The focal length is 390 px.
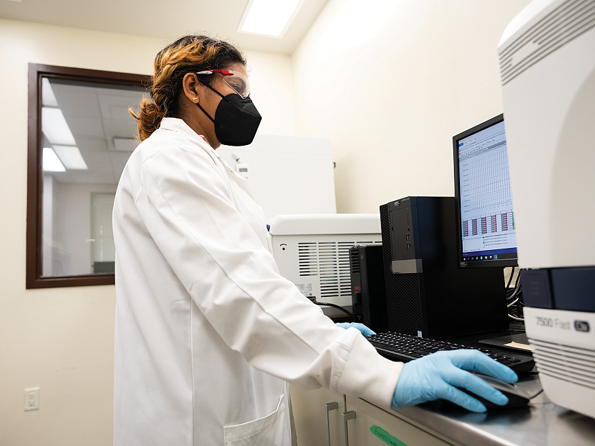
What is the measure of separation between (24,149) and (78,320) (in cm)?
106

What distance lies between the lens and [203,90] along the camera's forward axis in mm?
1044

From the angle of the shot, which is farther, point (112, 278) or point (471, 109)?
point (112, 278)

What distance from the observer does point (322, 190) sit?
7.00 feet

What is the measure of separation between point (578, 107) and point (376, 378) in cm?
41

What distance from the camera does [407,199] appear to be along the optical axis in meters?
0.94

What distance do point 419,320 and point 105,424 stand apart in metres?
2.13

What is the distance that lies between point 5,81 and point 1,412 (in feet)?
6.17

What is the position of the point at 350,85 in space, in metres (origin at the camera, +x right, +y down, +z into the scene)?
(0.28, -0.74, 2.11)

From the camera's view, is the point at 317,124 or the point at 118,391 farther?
the point at 317,124

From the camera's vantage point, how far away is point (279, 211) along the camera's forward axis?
2027 millimetres

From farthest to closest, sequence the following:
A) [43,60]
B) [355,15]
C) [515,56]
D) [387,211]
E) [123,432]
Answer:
[43,60]
[355,15]
[387,211]
[123,432]
[515,56]

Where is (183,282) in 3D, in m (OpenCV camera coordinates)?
(-0.19, 0.10, 0.66)

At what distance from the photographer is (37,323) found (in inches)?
87.6

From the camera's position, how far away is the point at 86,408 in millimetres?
2225

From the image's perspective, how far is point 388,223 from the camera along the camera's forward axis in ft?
3.35

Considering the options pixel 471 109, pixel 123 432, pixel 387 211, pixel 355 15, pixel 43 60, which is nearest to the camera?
pixel 123 432

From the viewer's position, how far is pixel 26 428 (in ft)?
6.99

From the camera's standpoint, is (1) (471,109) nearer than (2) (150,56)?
Yes

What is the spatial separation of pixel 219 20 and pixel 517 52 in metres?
2.42

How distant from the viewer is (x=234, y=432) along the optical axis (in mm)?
740

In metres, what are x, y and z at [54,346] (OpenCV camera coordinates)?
(-1.38, 0.70, 2.23)

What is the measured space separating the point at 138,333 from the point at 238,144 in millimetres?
610
